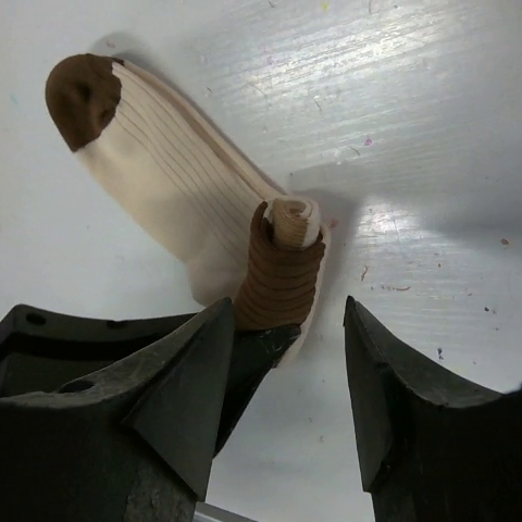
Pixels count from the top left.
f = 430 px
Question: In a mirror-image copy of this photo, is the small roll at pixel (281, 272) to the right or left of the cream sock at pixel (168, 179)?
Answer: Left.

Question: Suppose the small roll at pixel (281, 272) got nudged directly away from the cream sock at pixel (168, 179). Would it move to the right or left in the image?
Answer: Right.

